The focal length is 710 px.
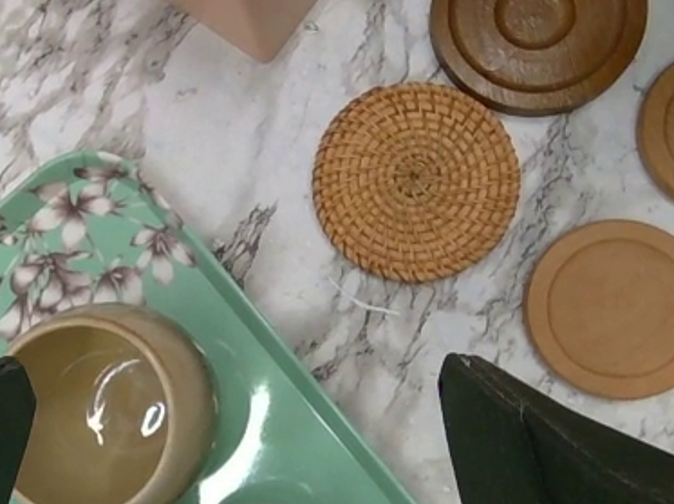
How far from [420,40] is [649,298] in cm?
17.9

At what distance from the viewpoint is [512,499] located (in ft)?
0.364

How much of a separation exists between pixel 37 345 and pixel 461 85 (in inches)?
9.83

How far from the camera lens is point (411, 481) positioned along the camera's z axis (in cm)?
36.0

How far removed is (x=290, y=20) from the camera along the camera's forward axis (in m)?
0.385

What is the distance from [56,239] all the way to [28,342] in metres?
0.112

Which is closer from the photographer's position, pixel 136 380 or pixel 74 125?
pixel 136 380

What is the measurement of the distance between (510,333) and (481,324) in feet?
0.049

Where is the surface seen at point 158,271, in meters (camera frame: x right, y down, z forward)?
(-0.097, 0.011, 0.378)

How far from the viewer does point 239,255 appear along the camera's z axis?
382mm

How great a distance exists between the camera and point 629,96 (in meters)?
0.385

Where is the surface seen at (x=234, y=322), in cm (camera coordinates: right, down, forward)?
(-5.5, 3.7, 37.2)

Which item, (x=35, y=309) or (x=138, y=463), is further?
(x=35, y=309)

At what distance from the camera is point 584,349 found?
1.184 feet

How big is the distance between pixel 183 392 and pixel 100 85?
0.205 meters

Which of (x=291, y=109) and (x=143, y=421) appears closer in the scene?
(x=143, y=421)

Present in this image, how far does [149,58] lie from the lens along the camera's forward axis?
402 millimetres

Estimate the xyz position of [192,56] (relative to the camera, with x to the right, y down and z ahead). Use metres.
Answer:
(-0.082, -0.111, 0.401)

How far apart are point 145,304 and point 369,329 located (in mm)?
121

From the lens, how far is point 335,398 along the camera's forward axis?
0.368 meters

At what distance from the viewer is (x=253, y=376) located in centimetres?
36.7
